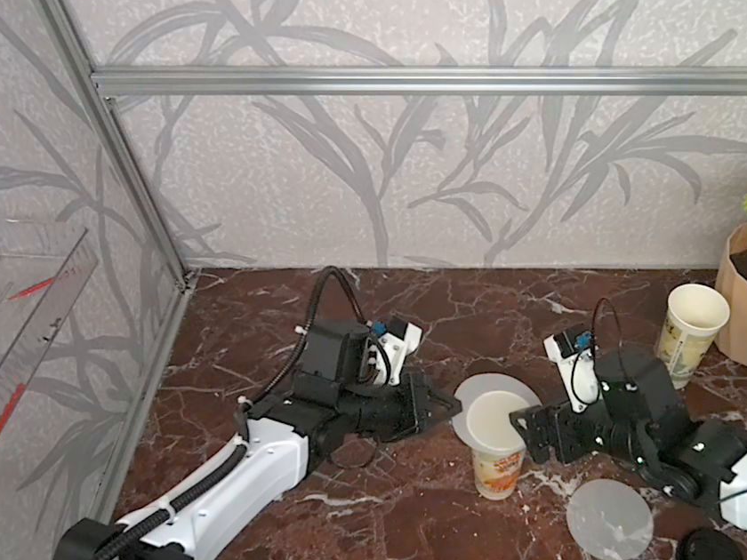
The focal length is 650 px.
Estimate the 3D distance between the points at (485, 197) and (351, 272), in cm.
29.1
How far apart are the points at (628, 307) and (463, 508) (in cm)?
48.6
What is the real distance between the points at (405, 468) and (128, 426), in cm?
47.9
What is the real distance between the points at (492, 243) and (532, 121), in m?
0.261
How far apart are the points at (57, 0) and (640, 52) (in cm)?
79.7
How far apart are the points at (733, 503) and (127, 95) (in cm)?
98.8
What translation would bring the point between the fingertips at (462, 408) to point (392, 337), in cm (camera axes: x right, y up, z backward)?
-8.5, 9.0, 3.7
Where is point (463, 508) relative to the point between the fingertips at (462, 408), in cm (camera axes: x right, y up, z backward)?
0.1, -15.6, -11.1
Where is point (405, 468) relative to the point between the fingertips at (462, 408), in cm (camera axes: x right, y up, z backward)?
-8.6, -10.7, -14.7
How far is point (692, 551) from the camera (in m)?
0.879
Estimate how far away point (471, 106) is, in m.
1.019
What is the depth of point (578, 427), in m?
0.717
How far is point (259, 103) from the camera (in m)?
1.008
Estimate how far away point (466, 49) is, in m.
0.954
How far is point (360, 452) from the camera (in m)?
0.996
